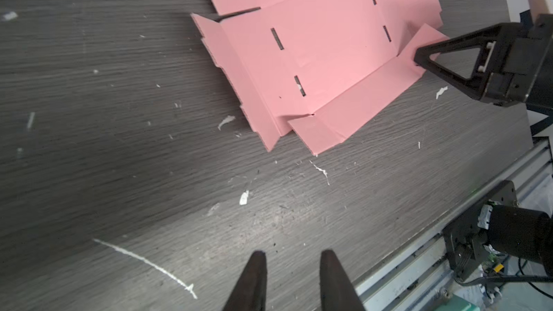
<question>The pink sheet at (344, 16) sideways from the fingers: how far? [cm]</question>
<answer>5.9 centimeters right.</answer>
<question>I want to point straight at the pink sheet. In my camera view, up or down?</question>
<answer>Up.</answer>
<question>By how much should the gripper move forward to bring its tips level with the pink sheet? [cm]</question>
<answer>21.5 centimeters.</answer>
